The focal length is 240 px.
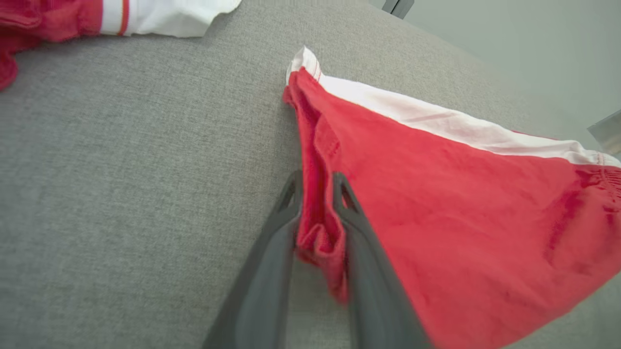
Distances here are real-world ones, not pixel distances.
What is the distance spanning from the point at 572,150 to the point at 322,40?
279mm

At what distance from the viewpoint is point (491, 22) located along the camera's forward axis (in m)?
0.667

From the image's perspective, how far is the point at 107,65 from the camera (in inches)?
5.30

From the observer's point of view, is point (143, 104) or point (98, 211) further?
point (143, 104)

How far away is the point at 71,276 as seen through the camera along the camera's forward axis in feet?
0.306

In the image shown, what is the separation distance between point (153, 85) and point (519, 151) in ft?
0.982

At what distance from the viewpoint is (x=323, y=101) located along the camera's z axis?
16.1cm

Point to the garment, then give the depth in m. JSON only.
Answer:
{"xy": [461, 194], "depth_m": 0.170}

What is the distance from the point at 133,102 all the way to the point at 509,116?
0.387 meters

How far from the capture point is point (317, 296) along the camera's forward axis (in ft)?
0.406

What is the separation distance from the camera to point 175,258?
109mm

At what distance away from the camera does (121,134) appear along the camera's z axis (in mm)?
121

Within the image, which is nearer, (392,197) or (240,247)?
(240,247)

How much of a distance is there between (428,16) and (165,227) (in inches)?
32.98

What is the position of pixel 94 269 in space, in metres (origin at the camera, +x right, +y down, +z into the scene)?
(-0.092, 0.044, 0.097)

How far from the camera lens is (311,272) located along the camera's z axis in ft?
0.416

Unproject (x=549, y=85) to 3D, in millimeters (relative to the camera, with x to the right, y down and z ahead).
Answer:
(865, -292, 812)

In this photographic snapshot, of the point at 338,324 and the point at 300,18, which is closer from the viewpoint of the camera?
the point at 338,324
